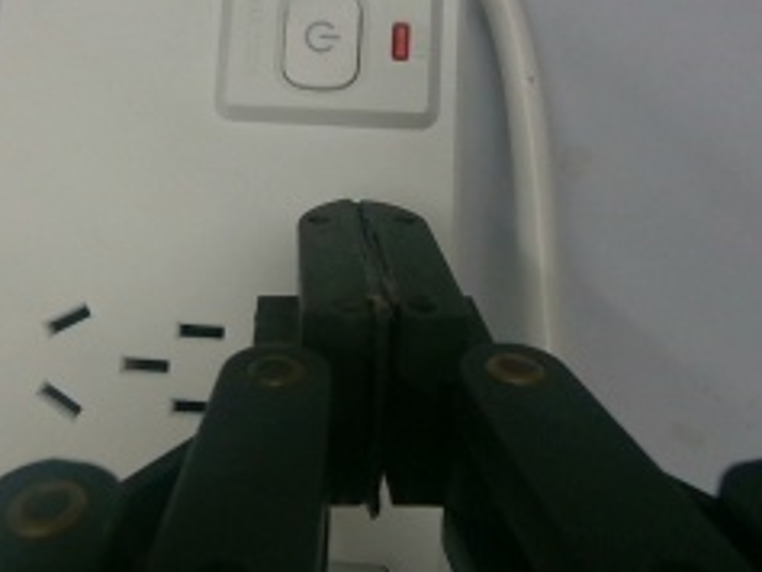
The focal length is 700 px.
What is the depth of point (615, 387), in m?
0.136
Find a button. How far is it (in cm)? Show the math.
Pixel: (323, 8)
Endpoints: (284, 38), (358, 38)
Size in the image = 358 - 284 = 74 px
Actual size ≈ 1.3 cm
Distance from the camera = focal length * actual size / size in the image = 700 * 1.3 / 74 = 12.3 cm
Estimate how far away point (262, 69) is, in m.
0.122
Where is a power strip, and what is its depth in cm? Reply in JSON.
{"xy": [223, 94], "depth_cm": 12.2}
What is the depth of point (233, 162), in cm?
12.2
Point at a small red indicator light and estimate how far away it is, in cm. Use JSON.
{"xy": [403, 27], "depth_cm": 12.1}
